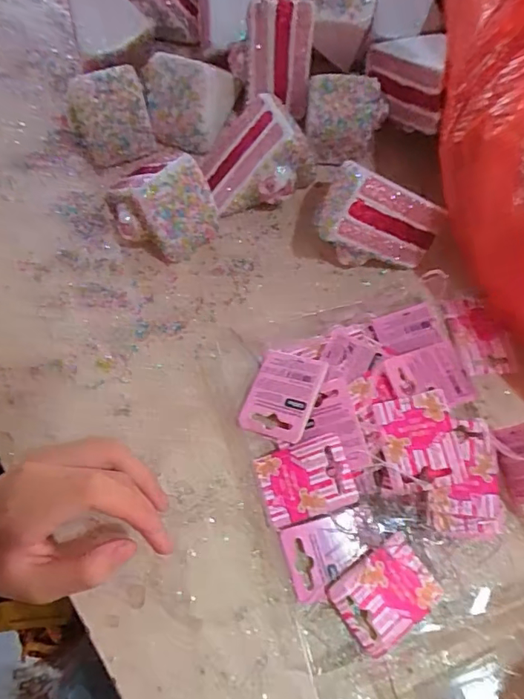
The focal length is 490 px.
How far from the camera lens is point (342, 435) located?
0.310 meters

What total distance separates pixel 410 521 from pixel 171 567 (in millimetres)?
150

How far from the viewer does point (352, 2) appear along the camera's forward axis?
1.251 feet

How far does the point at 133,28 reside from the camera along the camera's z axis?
1.340ft

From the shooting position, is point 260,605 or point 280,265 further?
point 280,265

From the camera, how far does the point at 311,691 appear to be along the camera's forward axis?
0.276 metres

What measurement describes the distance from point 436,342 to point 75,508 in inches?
9.77

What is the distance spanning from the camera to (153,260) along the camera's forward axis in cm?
38.1

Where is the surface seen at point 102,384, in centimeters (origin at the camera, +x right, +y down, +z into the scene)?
(-11.3, 2.5, 34.4)

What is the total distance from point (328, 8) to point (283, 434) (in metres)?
0.326

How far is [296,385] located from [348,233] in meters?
0.112

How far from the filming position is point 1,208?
397mm

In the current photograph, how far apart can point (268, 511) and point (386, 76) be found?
345 mm

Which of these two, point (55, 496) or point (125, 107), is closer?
point (55, 496)

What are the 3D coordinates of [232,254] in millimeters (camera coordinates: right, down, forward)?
(-23, -75, 384)

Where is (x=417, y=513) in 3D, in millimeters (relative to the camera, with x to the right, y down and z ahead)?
(95, 101, 298)

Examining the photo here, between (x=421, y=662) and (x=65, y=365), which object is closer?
(x=421, y=662)

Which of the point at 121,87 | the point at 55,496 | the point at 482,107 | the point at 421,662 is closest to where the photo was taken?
the point at 55,496

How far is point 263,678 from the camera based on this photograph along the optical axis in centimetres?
27.9

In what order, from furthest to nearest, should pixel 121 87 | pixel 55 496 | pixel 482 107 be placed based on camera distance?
pixel 121 87 > pixel 482 107 > pixel 55 496

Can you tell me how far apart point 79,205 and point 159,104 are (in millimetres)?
104

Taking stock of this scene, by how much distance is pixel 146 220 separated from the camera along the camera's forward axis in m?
0.347

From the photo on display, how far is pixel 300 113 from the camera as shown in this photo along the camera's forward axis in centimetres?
42.2
